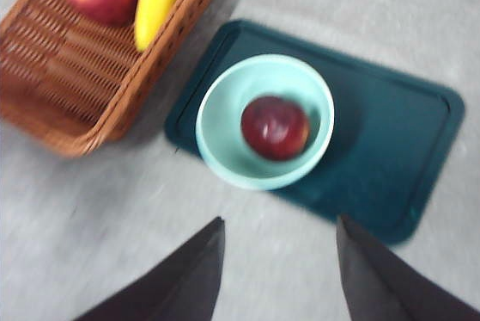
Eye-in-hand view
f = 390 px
To pick up the plum at pixel (275, 126), how wide is it across? Give it in mm. 60 mm.
depth of the dark tray at pixel (401, 153)
Give it in mm. 356 mm.
I'd like to know the distance between the bowl at pixel (221, 132) and the dark tray at pixel (401, 153). Give it in mm. 167 mm.
